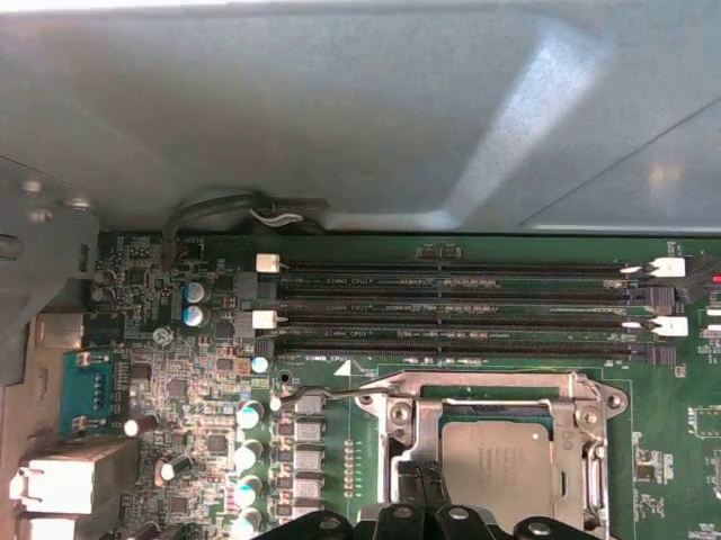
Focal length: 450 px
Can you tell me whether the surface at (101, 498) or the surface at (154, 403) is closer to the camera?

the surface at (101, 498)

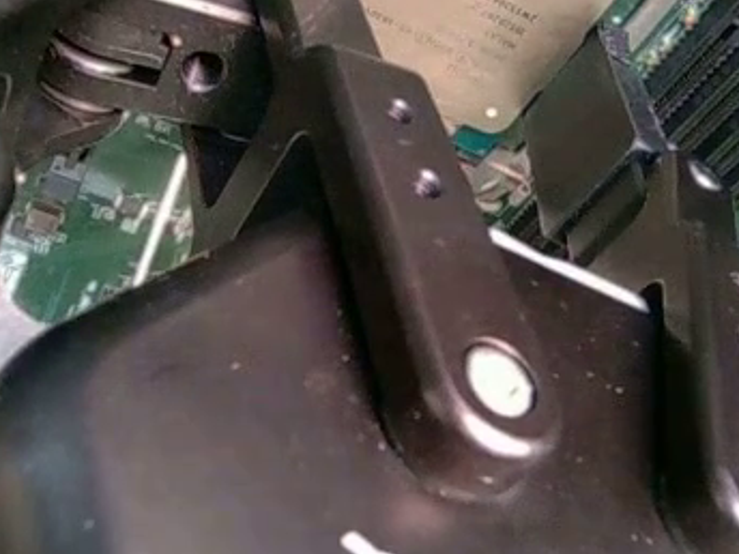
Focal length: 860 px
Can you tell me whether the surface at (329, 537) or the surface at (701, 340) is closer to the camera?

the surface at (329, 537)

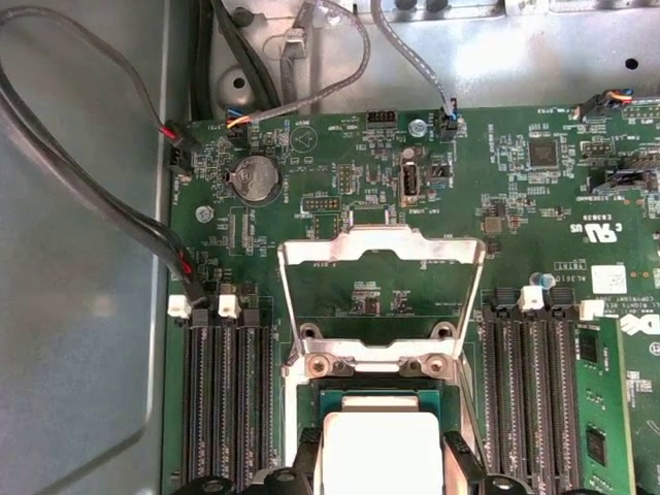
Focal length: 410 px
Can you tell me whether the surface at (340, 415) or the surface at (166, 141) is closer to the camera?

the surface at (340, 415)

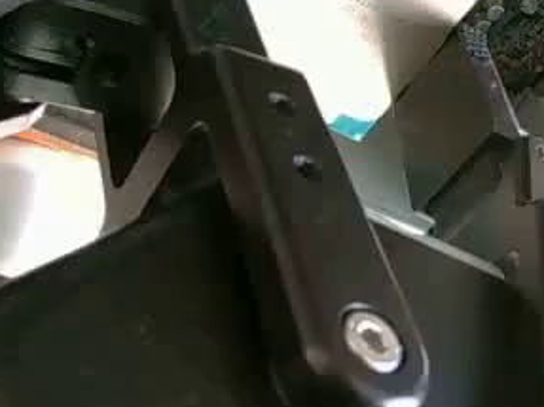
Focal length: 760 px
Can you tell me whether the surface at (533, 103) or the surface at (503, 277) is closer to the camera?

the surface at (503, 277)

